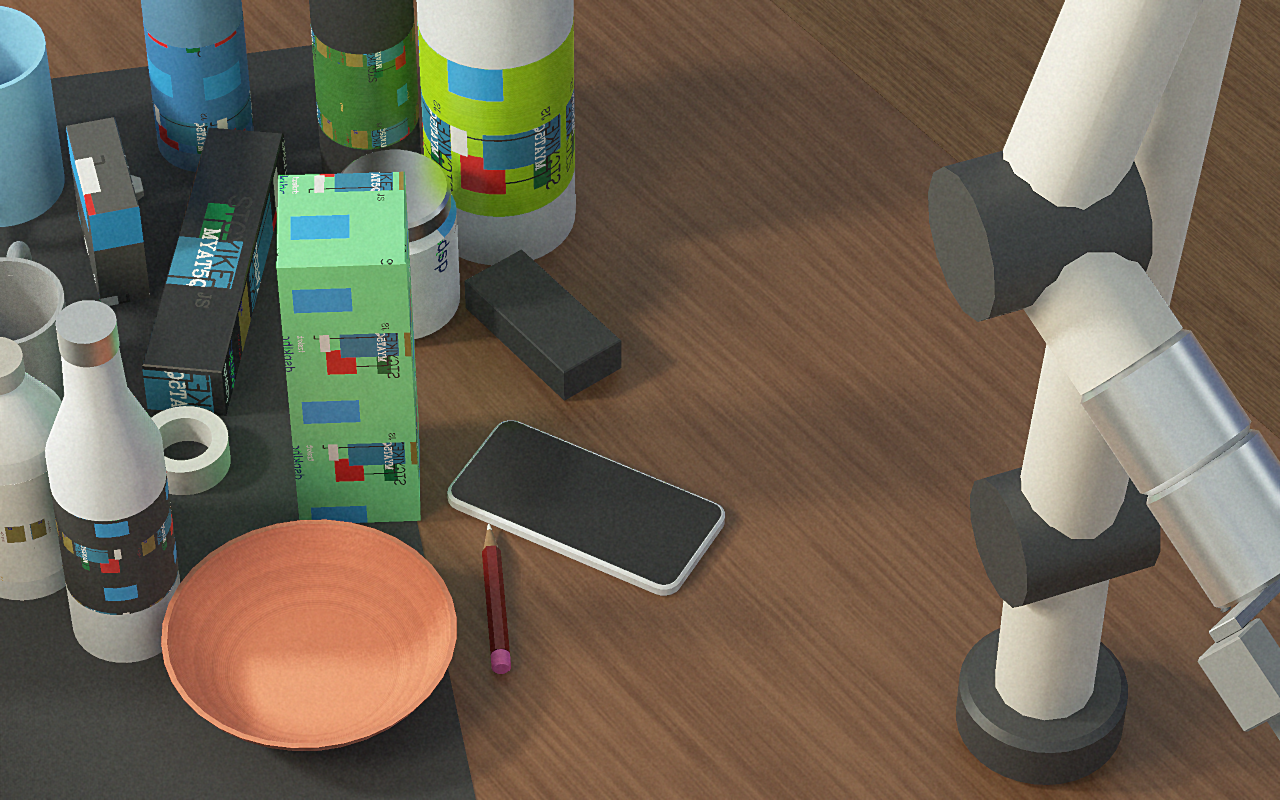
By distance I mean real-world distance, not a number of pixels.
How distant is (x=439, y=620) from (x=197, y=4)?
16.44 inches

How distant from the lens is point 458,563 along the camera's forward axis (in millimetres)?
2133

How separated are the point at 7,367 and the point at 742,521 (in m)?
0.416

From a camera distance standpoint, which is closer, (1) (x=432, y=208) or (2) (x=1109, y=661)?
(2) (x=1109, y=661)

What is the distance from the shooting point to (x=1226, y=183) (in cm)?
347.0

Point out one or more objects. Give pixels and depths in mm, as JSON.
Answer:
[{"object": "box", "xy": [543, 324], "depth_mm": 2223}]

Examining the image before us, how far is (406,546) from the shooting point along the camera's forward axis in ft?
6.861

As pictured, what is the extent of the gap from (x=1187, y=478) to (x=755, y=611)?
525 millimetres

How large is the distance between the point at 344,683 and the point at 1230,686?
62.5 cm

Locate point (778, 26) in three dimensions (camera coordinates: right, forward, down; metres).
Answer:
(0.086, 2.432, -0.233)

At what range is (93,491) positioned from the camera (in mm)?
1983

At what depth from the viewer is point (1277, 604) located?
211.6 centimetres

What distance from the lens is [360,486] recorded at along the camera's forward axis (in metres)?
2.129

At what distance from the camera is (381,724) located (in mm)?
2032

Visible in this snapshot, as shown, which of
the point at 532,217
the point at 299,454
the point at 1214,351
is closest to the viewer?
the point at 299,454

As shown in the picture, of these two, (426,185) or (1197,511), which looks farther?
(426,185)

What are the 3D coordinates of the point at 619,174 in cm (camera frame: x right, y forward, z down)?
(-1.2, 234.2, -13.5)

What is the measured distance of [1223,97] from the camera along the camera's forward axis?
3.546 metres
